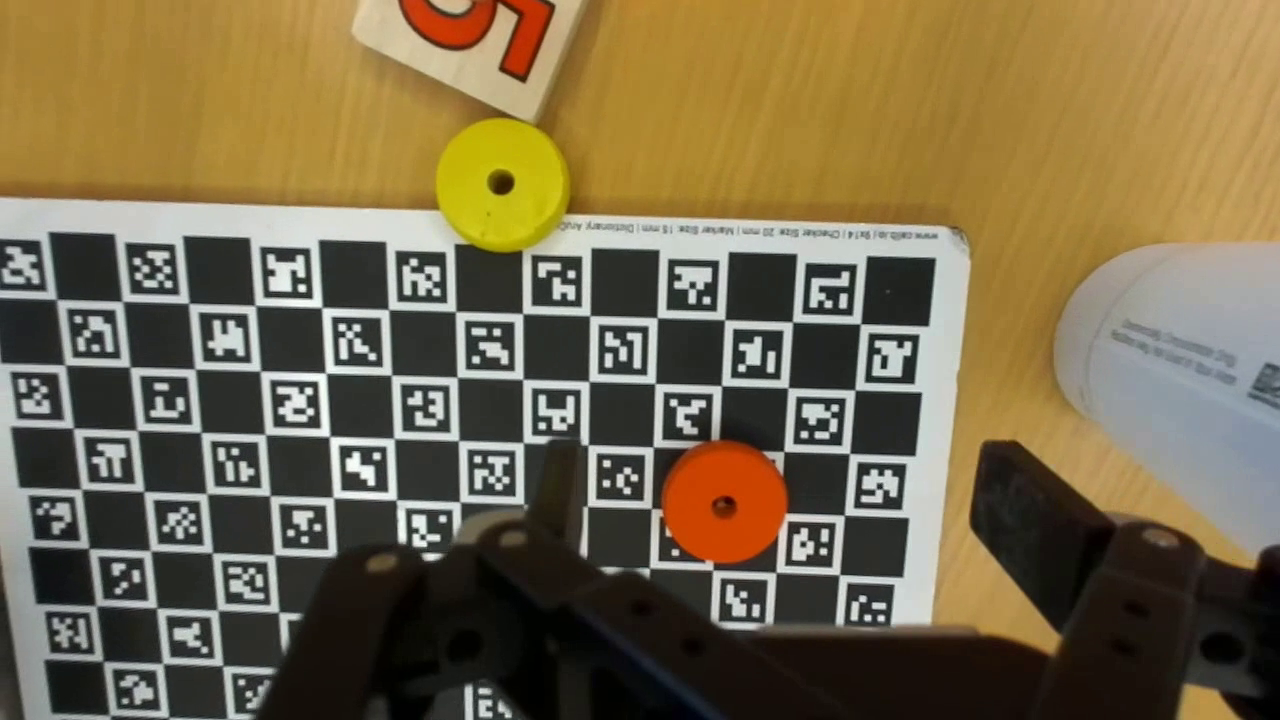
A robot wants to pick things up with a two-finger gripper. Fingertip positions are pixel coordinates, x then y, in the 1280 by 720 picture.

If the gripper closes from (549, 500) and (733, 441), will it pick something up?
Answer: No

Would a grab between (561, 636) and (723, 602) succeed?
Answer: No

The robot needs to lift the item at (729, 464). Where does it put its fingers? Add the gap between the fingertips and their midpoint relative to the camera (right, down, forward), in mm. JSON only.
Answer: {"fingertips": [[628, 515], [818, 474]], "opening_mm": 59, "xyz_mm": [24, 40, 224]}

